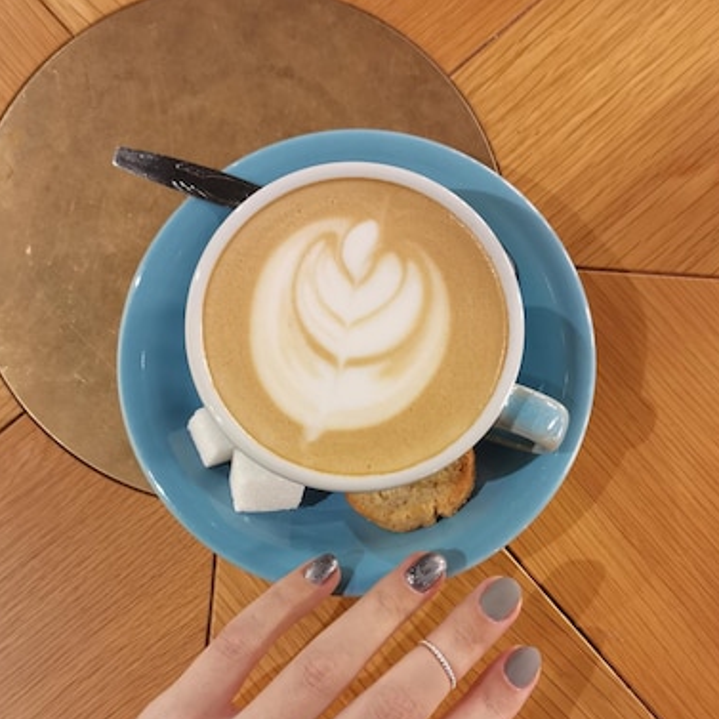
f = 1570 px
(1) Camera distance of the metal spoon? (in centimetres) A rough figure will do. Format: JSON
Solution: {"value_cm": 50}
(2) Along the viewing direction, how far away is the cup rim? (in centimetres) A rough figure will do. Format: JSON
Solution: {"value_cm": 48}
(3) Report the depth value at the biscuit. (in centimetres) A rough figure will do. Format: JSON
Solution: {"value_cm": 51}
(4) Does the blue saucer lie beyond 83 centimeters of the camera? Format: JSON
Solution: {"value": false}
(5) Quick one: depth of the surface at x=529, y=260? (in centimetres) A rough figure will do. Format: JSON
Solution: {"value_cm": 51}
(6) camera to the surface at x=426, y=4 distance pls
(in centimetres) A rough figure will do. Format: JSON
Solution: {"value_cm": 54}
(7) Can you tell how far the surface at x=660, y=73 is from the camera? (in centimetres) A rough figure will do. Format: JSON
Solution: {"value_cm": 53}
